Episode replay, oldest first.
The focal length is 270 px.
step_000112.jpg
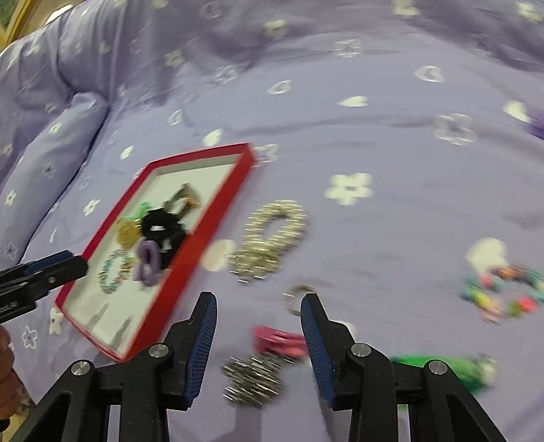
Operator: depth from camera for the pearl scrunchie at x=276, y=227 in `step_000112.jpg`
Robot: 252 millimeters
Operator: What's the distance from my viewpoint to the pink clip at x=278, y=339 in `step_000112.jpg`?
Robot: 168 millimeters
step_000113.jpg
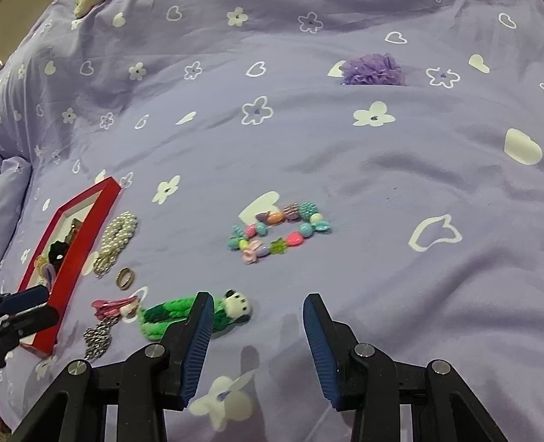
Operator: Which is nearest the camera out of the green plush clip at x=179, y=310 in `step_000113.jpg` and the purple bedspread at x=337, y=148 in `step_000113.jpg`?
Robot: the green plush clip
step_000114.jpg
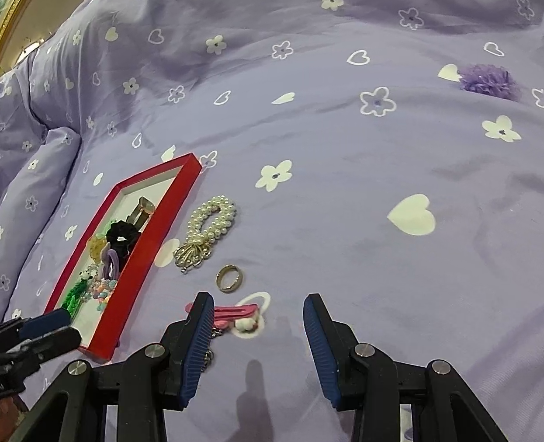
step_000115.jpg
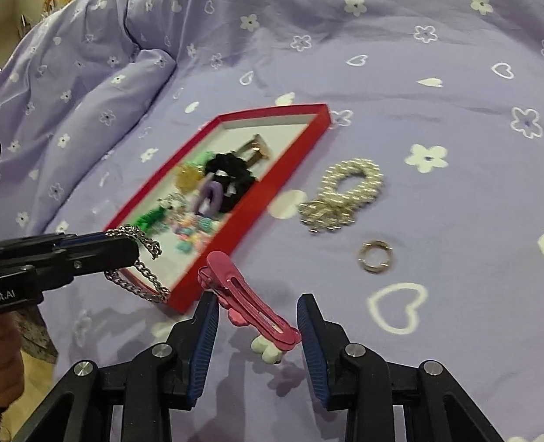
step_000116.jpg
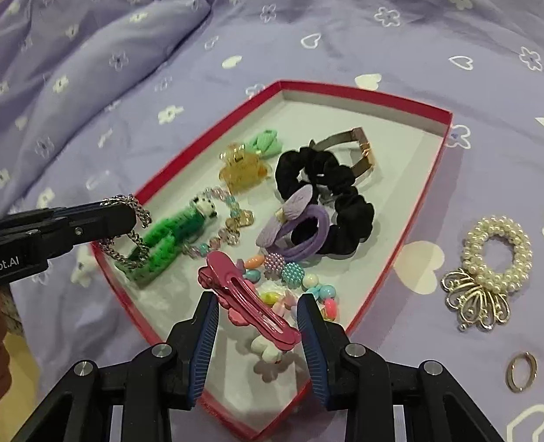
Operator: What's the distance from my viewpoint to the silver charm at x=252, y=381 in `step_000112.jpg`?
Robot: 160 millimeters
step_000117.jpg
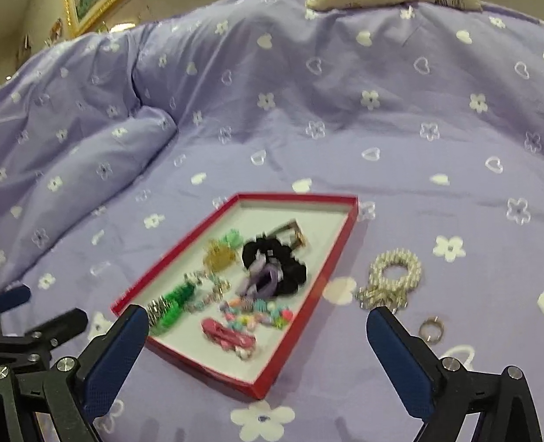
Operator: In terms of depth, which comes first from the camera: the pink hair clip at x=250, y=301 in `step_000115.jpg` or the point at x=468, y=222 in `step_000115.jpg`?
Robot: the pink hair clip at x=250, y=301 in `step_000115.jpg`
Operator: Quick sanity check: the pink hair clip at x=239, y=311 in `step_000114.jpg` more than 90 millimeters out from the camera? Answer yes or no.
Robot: yes
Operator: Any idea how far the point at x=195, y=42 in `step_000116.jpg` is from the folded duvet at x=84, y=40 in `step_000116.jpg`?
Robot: 335 millimeters
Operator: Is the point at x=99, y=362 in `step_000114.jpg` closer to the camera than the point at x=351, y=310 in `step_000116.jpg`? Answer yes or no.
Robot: no
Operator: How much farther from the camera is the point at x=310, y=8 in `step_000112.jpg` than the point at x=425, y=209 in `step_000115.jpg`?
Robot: 194 millimeters
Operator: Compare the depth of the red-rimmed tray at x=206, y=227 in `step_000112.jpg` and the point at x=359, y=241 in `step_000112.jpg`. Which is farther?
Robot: the red-rimmed tray at x=206, y=227 in `step_000112.jpg`
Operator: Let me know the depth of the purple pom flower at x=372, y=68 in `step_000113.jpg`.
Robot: 251 millimeters
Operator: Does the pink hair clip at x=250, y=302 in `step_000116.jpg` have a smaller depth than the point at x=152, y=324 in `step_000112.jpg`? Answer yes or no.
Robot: yes
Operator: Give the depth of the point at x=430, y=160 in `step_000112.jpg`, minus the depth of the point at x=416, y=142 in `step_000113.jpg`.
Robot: 34 millimeters
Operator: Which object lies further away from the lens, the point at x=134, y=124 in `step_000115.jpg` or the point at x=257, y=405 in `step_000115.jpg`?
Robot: the point at x=134, y=124 in `step_000115.jpg`
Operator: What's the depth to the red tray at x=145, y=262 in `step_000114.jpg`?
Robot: 267 millimeters
